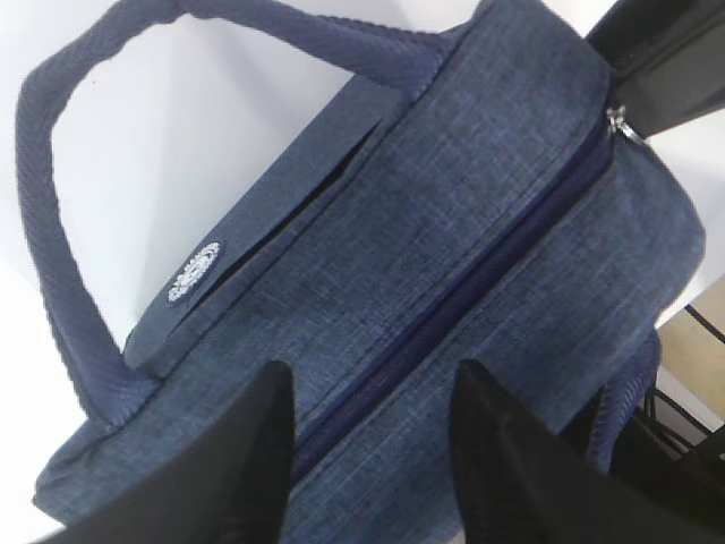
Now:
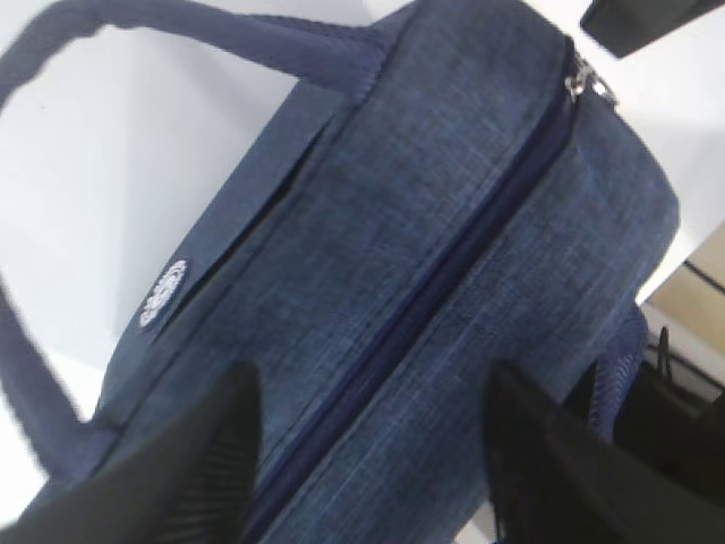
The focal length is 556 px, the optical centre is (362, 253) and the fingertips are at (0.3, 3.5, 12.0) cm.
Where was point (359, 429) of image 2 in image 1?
[379, 417]
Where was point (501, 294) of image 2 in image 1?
[530, 302]
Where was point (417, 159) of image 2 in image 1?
[464, 160]
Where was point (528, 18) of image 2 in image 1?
[578, 44]
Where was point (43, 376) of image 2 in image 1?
[96, 324]
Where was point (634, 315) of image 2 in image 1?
[652, 338]
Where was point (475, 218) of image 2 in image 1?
[514, 226]
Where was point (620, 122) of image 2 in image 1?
[654, 156]
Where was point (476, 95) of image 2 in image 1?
[526, 107]
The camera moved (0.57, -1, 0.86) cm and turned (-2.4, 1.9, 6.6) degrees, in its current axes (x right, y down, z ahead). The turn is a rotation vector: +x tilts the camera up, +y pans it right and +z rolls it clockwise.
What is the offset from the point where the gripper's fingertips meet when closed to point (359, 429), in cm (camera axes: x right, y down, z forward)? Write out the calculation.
Match in image 1: (379, 417)
Lens distortion: small
Without the rotation = (379, 417) rotated by (2.4, -1.9, -6.6) degrees = (378, 390)
Disparity in y = 390 - 429 = -39 px
Pixels from centre = 390 - 253 = 137 px
Depth = (focal length × move down - pixels from centre × move ahead) / disparity = (556 × (-1) - 137 × 0.86) / (-39) = (-556 - 117.82) / (-39) = -673.82 / (-39) = 17.3 cm
Right of the camera = (x - centre x) × depth / focal length = (359 - 362) × 17.3 / 556 = -0.1 cm
Down from the camera = (y - centre y) × depth / focal length = (429 - 253) × 17.3 / 556 = 5.5 cm
Offset = (right, down, depth) - fingertips = (-0.1, 5.5, 17.3) - (0.3, 3.5, 12.0) = (-0.4, 2.0, 5.3) cm
Between the fingers? no
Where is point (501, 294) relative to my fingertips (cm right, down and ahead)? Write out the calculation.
Match in image 1: (530, 302)
Lens distortion: small
Without the rotation = (530, 302) rotated by (2.4, -1.9, -6.6) degrees = (513, 260)
Disparity in y = 260 - 294 = -34 px
Pixels from centre = 260 - 253 = 7 px
Depth = (focal length × move down - pixels from centre × move ahead) / disparity = (556 × (-1) - 7 × 0.86) / (-34) = (-556 - 6.02) / (-34) = -562.02 / (-34) = 16.5 cm
Right of the camera = (x - centre x) × depth / focal length = (501 - 362) × 16.5 / 556 = 4.1 cm
Down from the camera = (y - centre y) × depth / focal length = (294 - 253) × 16.5 / 556 = 1.2 cm
Offset = (right, down, depth) - fingertips = (4.1, 1.2, 16.5) - (0.3, 3.5, 12.0) = (3.8, -2.3, 4.5) cm
Between the fingers? no
